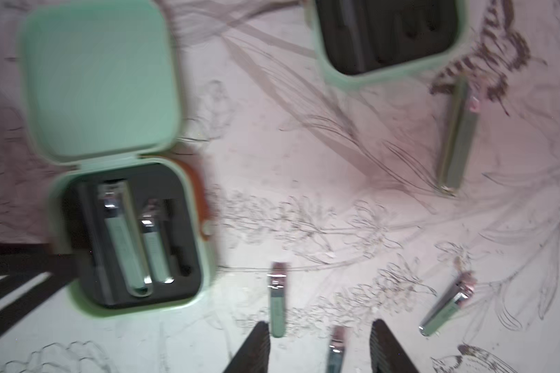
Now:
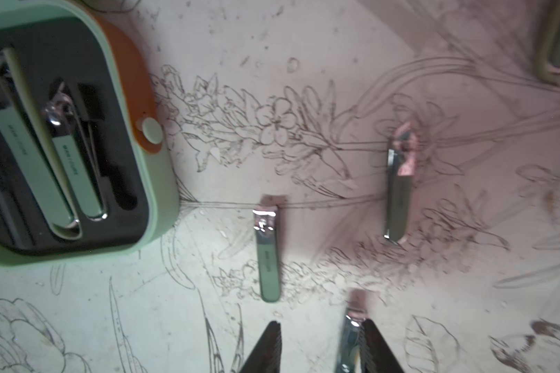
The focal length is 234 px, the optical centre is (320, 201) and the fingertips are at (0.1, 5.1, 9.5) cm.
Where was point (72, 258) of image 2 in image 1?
[143, 310]
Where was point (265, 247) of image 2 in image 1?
[276, 298]
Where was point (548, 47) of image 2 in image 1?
[442, 175]
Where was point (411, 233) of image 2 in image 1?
[372, 285]
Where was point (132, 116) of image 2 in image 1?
[200, 221]
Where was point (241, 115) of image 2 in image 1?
[261, 213]
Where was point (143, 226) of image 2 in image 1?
[196, 286]
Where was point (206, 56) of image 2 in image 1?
[240, 179]
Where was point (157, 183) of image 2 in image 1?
[209, 259]
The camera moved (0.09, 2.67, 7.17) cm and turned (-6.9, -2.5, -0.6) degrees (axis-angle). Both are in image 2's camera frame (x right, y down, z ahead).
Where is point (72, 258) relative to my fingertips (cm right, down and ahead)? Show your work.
In image 1: (143, 310)
Lens distortion: small
Corrected for the turn = (143, 310) rotated by (6.9, 2.5, 0.6) degrees = (165, 273)
Parallax in x = 165 - 72 = 93 px
Pixels from centre = 165 - 320 = -155 px
Depth = (focal length * move right - pixels from centre * move ahead) / parallax = (234 * 0.09 - (-155) * 7.17) / 93 = (21.06 - (-1111.35)) / 93 = 1132.41 / 93 = 12.2 cm
Right of the camera ~ -13.0 cm
Down from the camera ~ 2.8 cm
Offset = (right, down, depth) - fingertips = (-13.0, 2.8, 12.2) - (0.1, 5.1, 9.5) = (-13.1, -2.3, 2.7) cm
Would the fingertips close on that exact spot? no
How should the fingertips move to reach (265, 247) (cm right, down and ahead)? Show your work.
In image 1: (276, 298)
Lens distortion: small
Corrected for the turn = (276, 298) rotated by (6.9, 2.5, 0.6) degrees = (287, 265)
Parallax in x = 287 - 265 = 22 px
Pixels from centre = 287 - 320 = -33 px
Depth = (focal length * move right - pixels from centre * move ahead) / parallax = (234 * 0.09 - (-33) * 7.17) / 22 = (21.06 - (-236.61)) / 22 = 257.67 / 22 = 11.7 cm
Right of the camera ~ -2.7 cm
Down from the camera ~ 2.1 cm
Offset = (right, down, depth) - fingertips = (-2.7, 2.1, 11.7) - (0.1, 5.1, 9.5) = (-2.8, -3.0, 2.2) cm
Would the fingertips close on that exact spot? no
